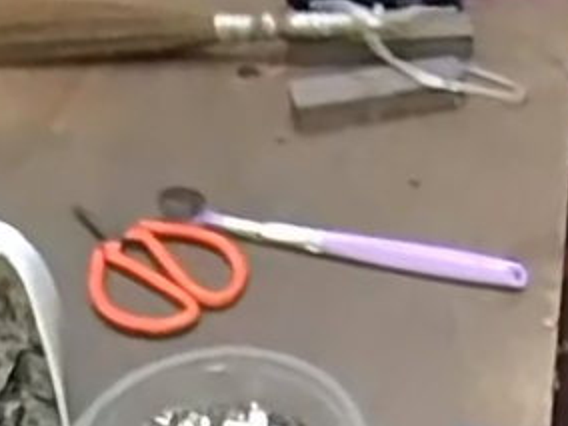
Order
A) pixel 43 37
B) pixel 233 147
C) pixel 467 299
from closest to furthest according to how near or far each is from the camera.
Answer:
pixel 467 299
pixel 233 147
pixel 43 37

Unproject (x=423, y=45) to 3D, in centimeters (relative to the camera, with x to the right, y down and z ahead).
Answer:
(7.8, -9.4, 70.5)

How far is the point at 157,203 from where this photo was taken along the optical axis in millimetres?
615

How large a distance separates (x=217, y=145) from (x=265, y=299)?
0.119 m

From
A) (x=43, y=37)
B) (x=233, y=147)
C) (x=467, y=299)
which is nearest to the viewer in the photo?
(x=467, y=299)

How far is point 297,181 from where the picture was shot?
63.4 cm

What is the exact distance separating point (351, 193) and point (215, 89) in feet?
0.378

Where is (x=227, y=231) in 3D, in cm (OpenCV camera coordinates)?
(-2.7, 0.9, 60.1)

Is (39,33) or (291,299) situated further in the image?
(39,33)

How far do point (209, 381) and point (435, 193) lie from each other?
202 millimetres

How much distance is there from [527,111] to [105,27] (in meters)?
0.247

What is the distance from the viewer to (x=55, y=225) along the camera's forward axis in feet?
2.078

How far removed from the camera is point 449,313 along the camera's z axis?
55.0 centimetres

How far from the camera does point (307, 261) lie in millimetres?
587

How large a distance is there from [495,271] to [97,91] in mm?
273

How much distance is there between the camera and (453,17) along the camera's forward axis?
71.2 cm

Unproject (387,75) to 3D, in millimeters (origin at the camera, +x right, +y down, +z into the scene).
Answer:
(55, -74, 672)

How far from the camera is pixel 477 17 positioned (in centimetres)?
74.4

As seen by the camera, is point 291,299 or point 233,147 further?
point 233,147

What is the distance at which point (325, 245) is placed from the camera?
1.932 feet

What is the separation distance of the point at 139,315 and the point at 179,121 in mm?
148

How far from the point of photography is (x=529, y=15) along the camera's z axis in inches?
29.84

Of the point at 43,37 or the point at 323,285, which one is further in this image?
the point at 43,37
